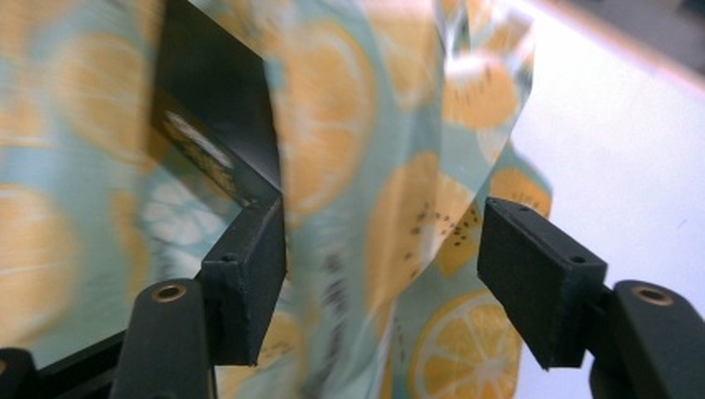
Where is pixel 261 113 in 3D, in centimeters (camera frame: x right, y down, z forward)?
(-4.0, -3.8, 16.0)

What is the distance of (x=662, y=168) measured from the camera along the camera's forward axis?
0.280 meters

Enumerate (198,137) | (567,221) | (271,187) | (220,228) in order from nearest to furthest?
1. (271,187)
2. (198,137)
3. (220,228)
4. (567,221)

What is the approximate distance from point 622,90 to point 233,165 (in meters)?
0.345

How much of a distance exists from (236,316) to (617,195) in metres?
0.284

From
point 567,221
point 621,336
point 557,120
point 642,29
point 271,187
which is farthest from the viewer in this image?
point 642,29

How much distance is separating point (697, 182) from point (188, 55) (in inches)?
14.44

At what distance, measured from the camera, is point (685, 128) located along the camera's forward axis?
1.015 ft

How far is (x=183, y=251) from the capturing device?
0.184 meters

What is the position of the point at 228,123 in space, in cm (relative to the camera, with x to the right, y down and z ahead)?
(-5.3, -3.2, 15.5)

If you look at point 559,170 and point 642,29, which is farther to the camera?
point 642,29

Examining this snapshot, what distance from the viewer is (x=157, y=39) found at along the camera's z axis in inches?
6.74

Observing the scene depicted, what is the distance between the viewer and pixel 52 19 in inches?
6.25

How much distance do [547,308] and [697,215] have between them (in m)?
0.284

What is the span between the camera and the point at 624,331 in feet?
0.190

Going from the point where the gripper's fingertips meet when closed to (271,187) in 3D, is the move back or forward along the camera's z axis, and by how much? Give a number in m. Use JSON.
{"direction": "forward", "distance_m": 0.030}

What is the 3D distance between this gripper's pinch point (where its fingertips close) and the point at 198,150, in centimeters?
11.1

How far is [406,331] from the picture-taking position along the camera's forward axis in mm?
174

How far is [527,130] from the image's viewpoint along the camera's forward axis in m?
0.272

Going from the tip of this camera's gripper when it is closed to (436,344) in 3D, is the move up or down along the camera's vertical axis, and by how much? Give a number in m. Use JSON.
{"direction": "down", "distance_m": 0.063}

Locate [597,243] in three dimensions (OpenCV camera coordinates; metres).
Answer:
(0.160, 0.029, 0.233)

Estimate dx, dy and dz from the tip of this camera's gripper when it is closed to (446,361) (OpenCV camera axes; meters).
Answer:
(0.035, 0.069, 0.055)

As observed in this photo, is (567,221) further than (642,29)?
No

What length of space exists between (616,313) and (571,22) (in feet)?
1.312

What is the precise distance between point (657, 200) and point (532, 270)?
0.260m

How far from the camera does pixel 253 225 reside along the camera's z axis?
8.6cm

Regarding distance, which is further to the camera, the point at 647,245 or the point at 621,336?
the point at 647,245
